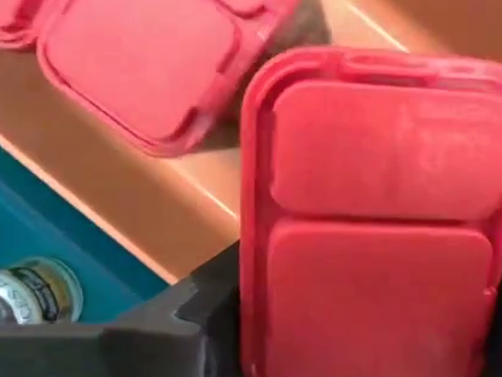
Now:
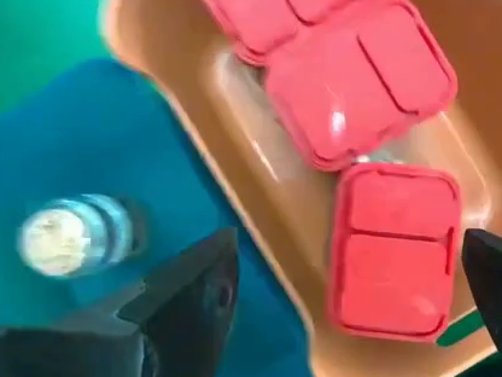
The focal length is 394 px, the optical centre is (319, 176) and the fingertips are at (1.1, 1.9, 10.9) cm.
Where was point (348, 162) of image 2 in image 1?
[201, 129]
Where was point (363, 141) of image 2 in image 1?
[206, 86]
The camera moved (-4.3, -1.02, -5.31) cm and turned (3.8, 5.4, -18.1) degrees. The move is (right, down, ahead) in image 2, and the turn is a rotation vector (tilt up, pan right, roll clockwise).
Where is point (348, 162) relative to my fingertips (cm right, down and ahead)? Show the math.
In image 1: (201, 129)
Lens distortion: small
With the camera's turn undone = (201, 129) rotated by (-3.8, -5.4, 18.1) degrees = (178, 113)
Disparity in x = 178 - 348 = -170 px
Pixels from centre = 178 - 319 = -141 px
Depth = (focal length * move right - pixels from centre * move ahead) / disparity = (394 * (-4.3) - (-141) * (-5.31)) / (-170) = (-1694.2 - 748.71) / (-170) = -2442.91 / (-170) = 14.4 cm
Right of the camera = (x - centre x) * depth / focal length = (348 - 319) * 14.4 / 394 = 1.1 cm
Down from the camera = (y - centre y) * depth / focal length = (162 - 176) * 14.4 / 394 = -0.5 cm
Offset = (right, down, depth) - fingertips = (1.1, -0.5, 14.4) - (1.1, 1.9, 10.9) = (0.0, -2.4, 3.5) cm
Between the fingers? no
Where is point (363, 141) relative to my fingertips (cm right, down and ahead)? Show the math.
In image 1: (206, 86)
Lens distortion: small
With the camera's turn undone = (206, 86) rotated by (-3.8, -5.4, 18.1) degrees = (198, 74)
Disparity in x = 198 - 363 = -165 px
Pixels from centre = 198 - 319 = -121 px
Depth = (focal length * move right - pixels from centre * move ahead) / disparity = (394 * (-4.3) - (-121) * (-5.31)) / (-165) = (-1694.2 - 642.51) / (-165) = -2336.71 / (-165) = 14.2 cm
Right of the camera = (x - centre x) * depth / focal length = (363 - 319) * 14.2 / 394 = 1.6 cm
Down from the camera = (y - centre y) * depth / focal length = (141 - 176) * 14.2 / 394 = -1.3 cm
Offset = (right, down, depth) - fingertips = (1.6, -1.3, 14.2) - (1.1, 1.9, 10.9) = (0.5, -3.2, 3.3) cm
Between the fingers? no
